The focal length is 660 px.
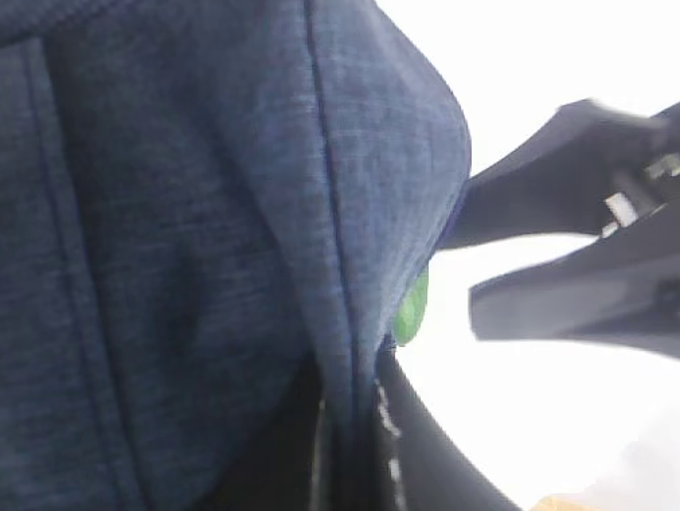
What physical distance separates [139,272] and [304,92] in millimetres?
48

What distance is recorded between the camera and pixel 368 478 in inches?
3.76

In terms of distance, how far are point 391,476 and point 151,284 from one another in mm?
67

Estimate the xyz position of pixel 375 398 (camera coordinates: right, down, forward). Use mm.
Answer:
(5, 21, 99)

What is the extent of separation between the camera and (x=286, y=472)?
0.08m

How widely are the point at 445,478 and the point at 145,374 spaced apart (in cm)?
6.8

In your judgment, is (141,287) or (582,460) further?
(582,460)

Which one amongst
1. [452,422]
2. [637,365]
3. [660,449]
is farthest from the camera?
[660,449]

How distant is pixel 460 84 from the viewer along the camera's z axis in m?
0.44

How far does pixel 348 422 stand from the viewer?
100mm

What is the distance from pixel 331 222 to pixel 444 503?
4.9cm

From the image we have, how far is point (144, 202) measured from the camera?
128 millimetres

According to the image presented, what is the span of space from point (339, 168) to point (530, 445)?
1.410 feet

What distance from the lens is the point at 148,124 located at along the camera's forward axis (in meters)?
0.13

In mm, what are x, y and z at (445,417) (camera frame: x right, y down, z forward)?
(68, 104, 434)

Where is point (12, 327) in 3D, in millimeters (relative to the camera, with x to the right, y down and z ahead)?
(-59, 13, 121)

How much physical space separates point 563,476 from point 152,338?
463mm

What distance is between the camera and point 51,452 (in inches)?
4.74

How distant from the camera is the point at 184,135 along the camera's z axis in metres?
0.13

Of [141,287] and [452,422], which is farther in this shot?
[452,422]

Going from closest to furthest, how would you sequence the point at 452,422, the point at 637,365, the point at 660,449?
the point at 452,422 < the point at 637,365 < the point at 660,449

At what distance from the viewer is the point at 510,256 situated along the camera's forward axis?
0.47 m

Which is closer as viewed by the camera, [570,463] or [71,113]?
[71,113]
